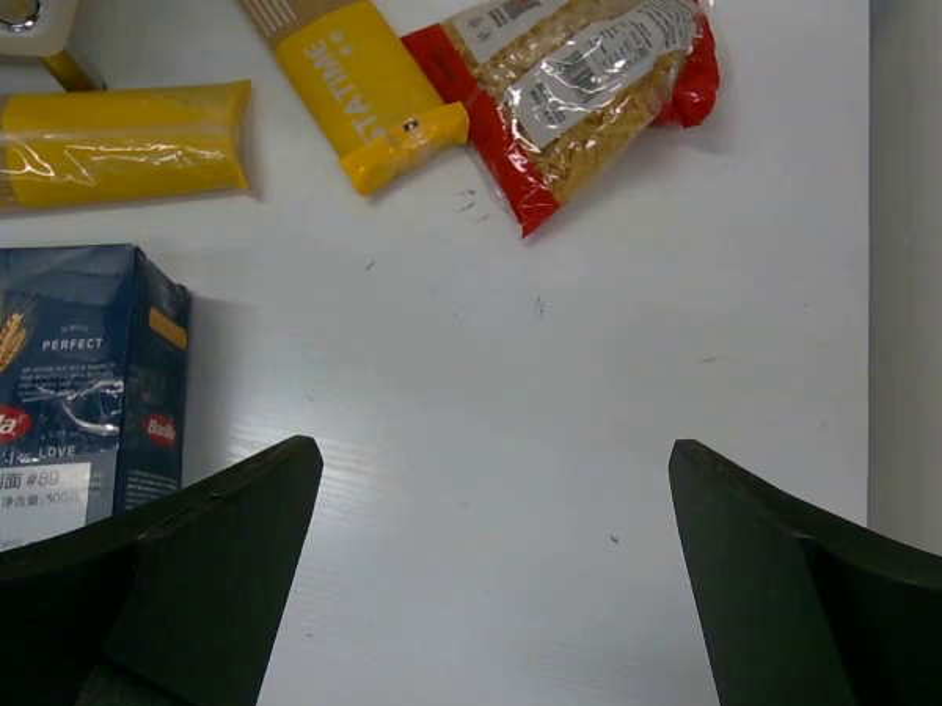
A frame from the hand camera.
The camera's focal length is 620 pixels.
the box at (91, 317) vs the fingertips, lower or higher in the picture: Higher
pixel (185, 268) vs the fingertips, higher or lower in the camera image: Higher
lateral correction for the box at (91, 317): Left
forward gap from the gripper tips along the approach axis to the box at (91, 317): 147 millimetres
